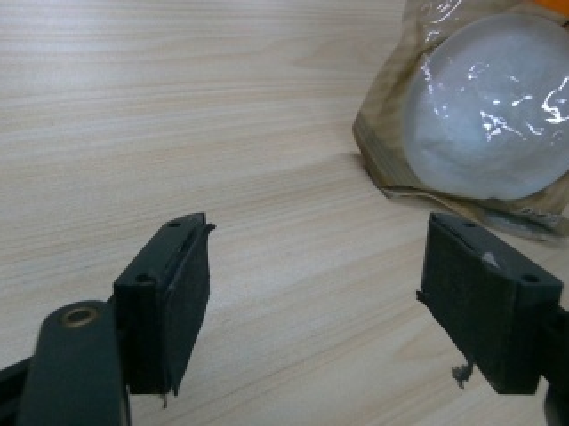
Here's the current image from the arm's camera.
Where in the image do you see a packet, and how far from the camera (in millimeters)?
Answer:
x=500, y=107, 180 mm
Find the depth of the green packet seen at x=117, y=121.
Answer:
not in the image
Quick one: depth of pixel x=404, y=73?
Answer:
183 mm
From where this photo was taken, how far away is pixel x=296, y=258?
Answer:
164 mm
